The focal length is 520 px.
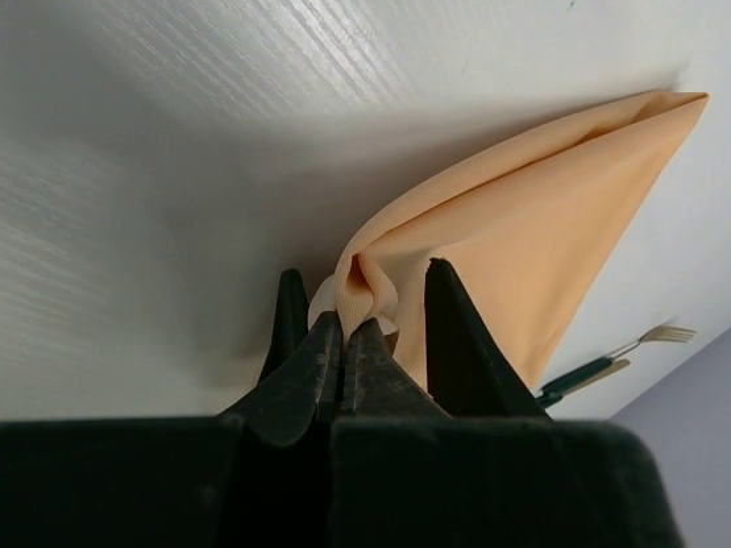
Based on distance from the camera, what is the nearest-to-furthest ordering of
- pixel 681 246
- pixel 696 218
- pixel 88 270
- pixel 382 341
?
pixel 382 341
pixel 88 270
pixel 696 218
pixel 681 246

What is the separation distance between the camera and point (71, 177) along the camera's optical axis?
132 mm

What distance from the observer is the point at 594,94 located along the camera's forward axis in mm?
210

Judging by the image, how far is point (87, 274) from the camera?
6.09 inches

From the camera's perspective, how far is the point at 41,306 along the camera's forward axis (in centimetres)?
15.4

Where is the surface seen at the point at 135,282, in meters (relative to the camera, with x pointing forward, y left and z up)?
(0.165, 0.074, -0.003)

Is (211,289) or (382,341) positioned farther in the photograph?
(211,289)

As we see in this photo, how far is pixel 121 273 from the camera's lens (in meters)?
0.160

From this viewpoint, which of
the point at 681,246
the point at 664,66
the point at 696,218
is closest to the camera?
the point at 664,66

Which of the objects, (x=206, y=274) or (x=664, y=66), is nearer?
(x=206, y=274)

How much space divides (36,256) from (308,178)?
0.082 meters

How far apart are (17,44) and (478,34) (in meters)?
0.125

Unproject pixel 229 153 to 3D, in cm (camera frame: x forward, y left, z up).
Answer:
(15.0, 3.9, 3.5)

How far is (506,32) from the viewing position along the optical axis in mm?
166

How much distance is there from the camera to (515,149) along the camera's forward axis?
20.0cm

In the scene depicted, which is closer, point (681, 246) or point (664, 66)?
point (664, 66)

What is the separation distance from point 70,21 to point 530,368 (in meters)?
0.317

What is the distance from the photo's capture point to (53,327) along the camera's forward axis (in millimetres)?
161

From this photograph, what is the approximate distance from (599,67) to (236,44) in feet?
0.479

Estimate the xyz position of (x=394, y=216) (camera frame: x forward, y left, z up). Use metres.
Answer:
(0.181, -0.010, 0.020)

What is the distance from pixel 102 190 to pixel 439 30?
0.352ft

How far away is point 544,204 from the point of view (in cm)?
22.9

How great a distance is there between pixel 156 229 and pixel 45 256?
30 mm
